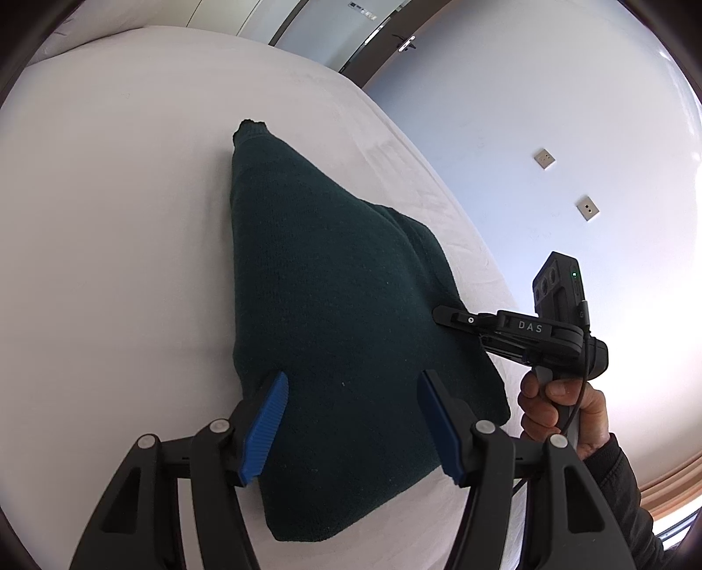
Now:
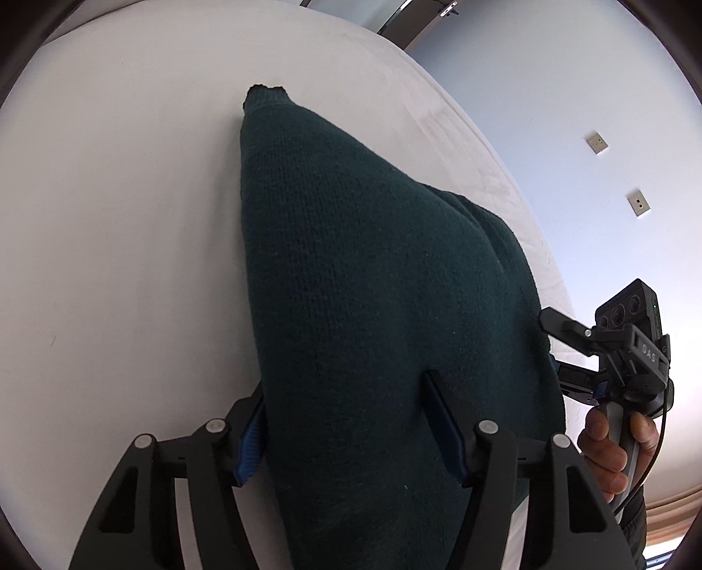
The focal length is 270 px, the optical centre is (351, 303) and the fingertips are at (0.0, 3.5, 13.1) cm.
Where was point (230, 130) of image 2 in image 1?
[218, 160]
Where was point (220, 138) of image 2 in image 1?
[211, 167]
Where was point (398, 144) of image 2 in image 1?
[344, 173]
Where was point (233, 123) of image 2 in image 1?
[222, 154]
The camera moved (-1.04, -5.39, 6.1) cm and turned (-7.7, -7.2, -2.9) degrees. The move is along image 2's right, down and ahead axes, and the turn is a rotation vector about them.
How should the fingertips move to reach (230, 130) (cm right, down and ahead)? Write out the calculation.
In image 1: (218, 160)
Lens distortion: too large to triangulate
Depth: about 16.4 cm
Right of the camera: about -9.5 cm
Down from the camera: about -13.6 cm
From the fingertips = (right, down, depth) - fingertips = (-9.5, -13.6, 16.4) - (0.0, 3.5, 13.1) = (-9.5, -17.1, 3.3) cm
Between the fingers? no
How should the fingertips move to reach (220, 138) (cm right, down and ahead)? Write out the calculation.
In image 1: (211, 167)
Lens distortion: too large to triangulate
Depth: about 15.7 cm
Right of the camera: about -9.8 cm
Down from the camera: about -12.4 cm
From the fingertips = (right, down, depth) - fingertips = (-9.8, -12.4, 15.7) - (0.0, 3.5, 13.1) = (-9.8, -15.9, 2.6) cm
Between the fingers? no
